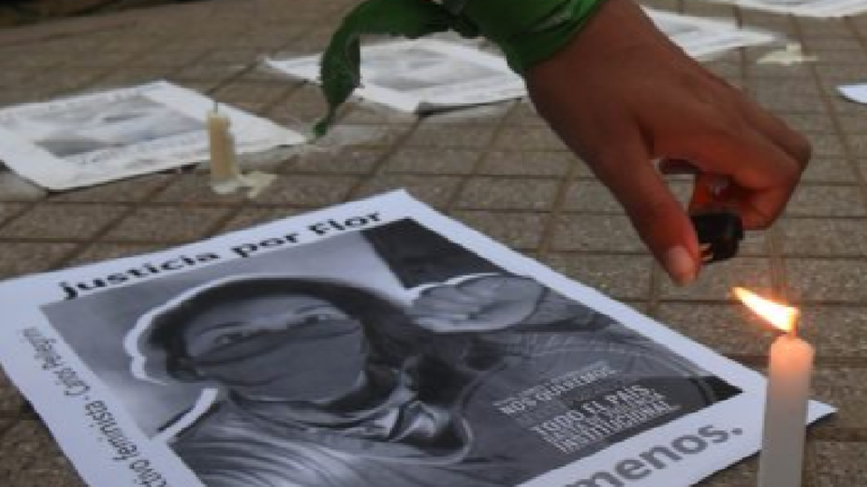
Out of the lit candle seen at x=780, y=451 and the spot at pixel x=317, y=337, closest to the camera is the lit candle seen at x=780, y=451.
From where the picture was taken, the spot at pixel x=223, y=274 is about 1.293 meters away.
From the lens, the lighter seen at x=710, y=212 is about 0.843 meters away.
